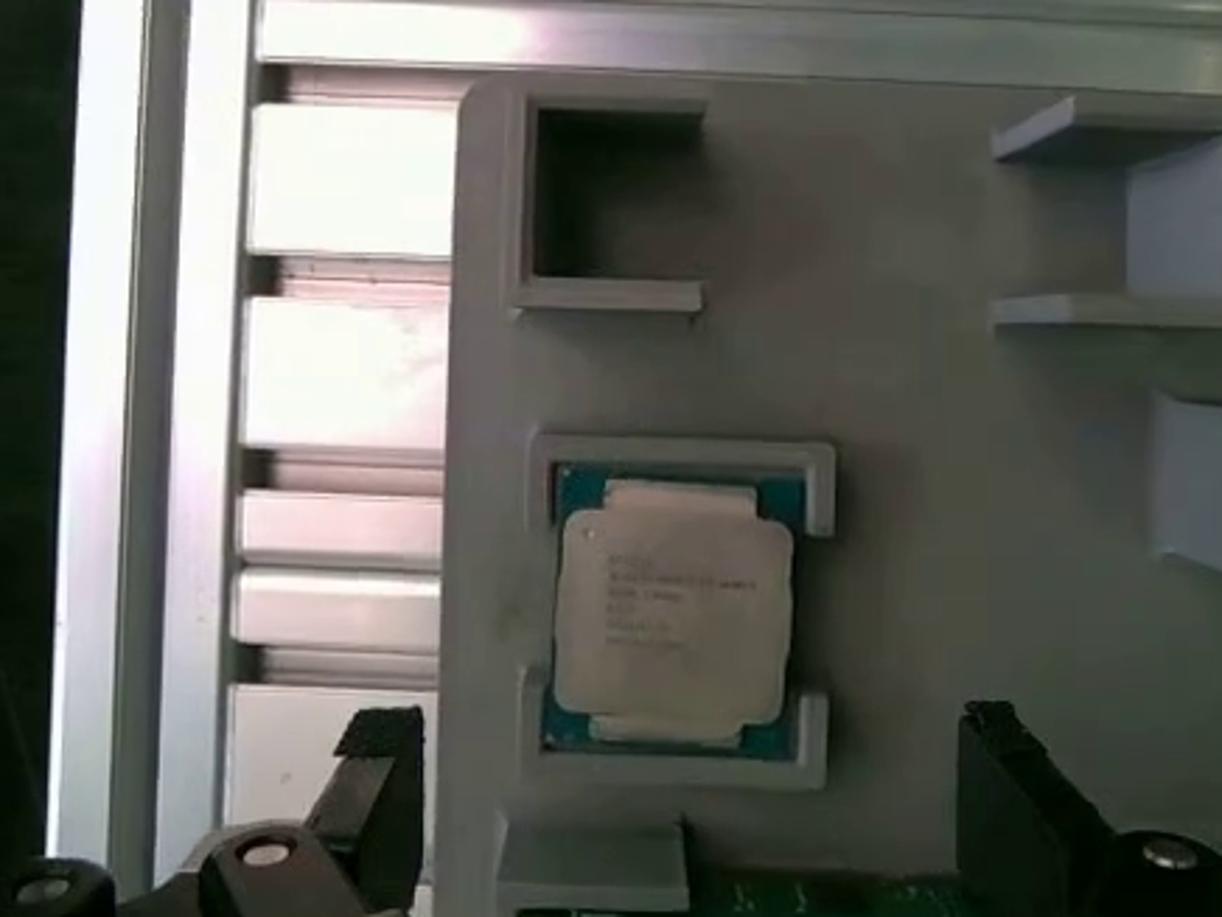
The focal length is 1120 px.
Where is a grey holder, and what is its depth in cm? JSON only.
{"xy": [1184, 166], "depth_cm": 20.0}
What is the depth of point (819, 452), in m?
0.210
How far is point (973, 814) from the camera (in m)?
0.133
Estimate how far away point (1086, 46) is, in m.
0.230
